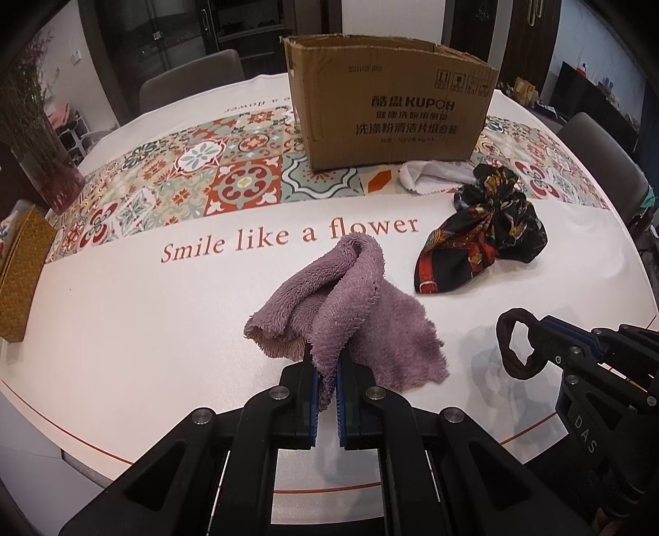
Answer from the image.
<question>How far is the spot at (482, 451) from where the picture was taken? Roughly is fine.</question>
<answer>about 0.05 m</answer>
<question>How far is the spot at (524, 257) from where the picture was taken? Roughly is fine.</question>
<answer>about 0.21 m</answer>
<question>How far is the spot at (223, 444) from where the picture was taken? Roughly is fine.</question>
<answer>about 0.06 m</answer>
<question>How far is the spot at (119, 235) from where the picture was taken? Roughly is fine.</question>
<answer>about 0.26 m</answer>
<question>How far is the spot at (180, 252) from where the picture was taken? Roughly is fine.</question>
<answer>about 0.24 m</answer>
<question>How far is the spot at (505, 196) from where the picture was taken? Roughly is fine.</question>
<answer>about 0.22 m</answer>
